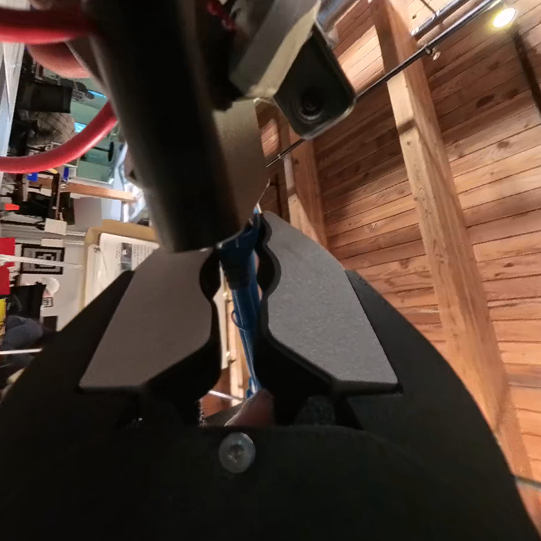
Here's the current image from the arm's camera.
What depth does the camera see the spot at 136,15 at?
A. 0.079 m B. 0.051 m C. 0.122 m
B. 0.051 m
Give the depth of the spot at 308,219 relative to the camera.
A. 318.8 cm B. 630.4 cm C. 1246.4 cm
A. 318.8 cm
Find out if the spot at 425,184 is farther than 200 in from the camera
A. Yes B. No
B. No
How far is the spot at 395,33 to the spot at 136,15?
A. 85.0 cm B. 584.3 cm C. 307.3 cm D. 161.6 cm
C. 307.3 cm
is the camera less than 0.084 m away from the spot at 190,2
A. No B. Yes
B. Yes
